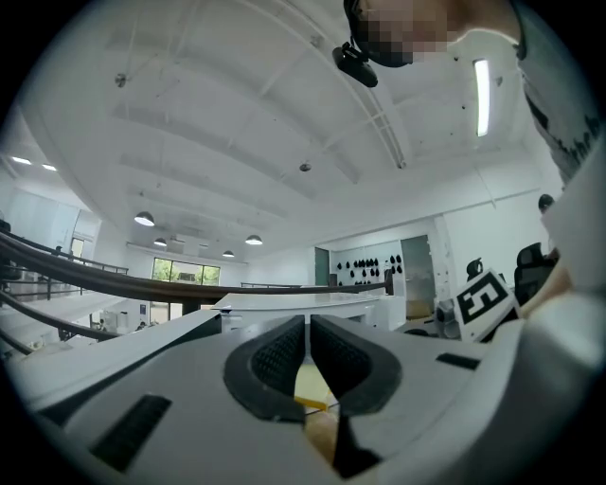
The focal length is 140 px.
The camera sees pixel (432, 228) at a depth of three hundred forty-one centimetres.
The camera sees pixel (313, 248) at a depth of four hundred eighty-one centimetres.
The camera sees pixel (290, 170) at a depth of three hundred thirty-four centimetres.
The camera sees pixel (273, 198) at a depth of four hundred forty centimetres.
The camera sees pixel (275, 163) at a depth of three hundred ten centimetres.
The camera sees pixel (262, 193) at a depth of four hundred fifteen centimetres.
